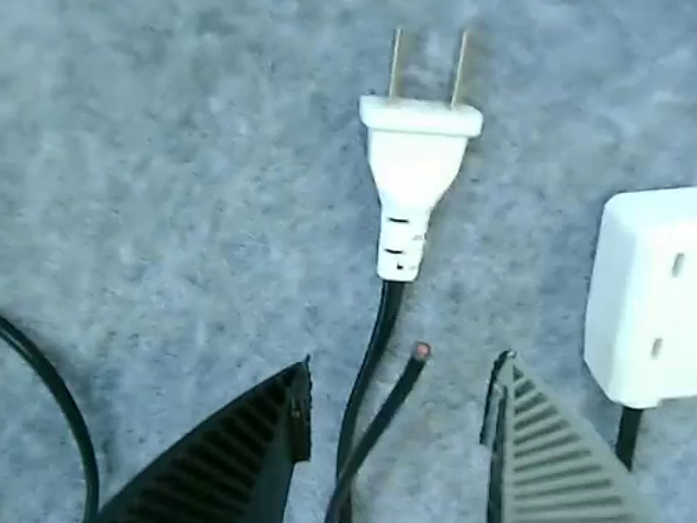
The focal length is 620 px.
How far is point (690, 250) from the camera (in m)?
0.130
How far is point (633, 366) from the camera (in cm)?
14.6
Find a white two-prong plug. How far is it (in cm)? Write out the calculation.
Pixel: (419, 139)
Opposite edges: (369, 159), (464, 149)
Apparent size = √((464 - 369)² + (159 - 149)²) = 96 px
Actual size ≈ 1.9 cm
Depth = focal length × actual size / apparent size = 620 × 1.9 / 96 = 12.3 cm
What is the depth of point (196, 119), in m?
0.127
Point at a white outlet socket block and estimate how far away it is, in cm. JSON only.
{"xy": [681, 264], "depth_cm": 13.2}
